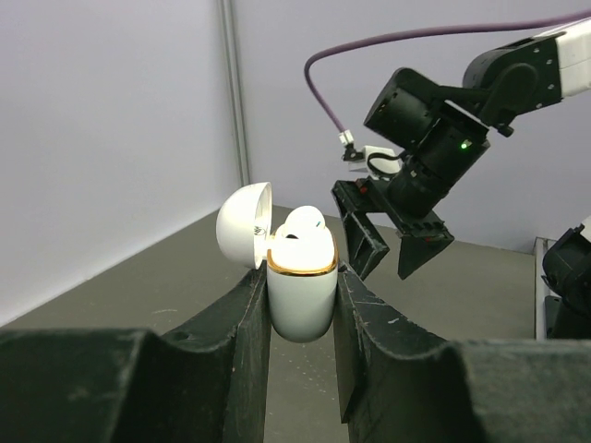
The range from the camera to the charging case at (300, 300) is 4 in.
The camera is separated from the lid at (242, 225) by 5 in.
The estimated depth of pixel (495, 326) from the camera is 20 in.
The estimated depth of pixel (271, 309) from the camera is 5 in.
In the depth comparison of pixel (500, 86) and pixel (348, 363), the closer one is pixel (348, 363).
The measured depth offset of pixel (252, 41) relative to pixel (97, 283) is 9 in.
